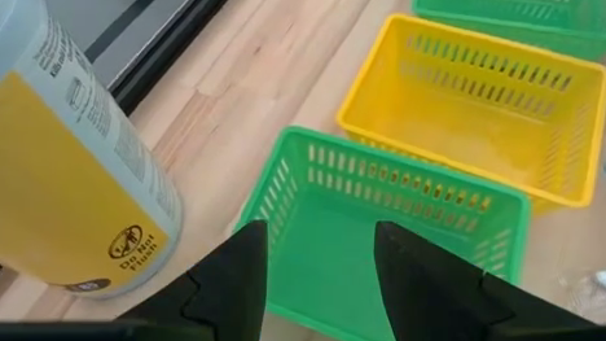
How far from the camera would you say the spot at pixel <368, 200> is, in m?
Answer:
0.296
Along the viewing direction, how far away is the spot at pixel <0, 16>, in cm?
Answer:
13.0
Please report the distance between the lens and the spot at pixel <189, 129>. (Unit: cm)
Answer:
34.5
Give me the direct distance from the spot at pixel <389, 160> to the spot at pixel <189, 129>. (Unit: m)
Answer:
0.173
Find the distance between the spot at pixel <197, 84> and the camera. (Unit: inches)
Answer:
14.5
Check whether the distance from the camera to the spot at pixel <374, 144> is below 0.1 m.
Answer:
no
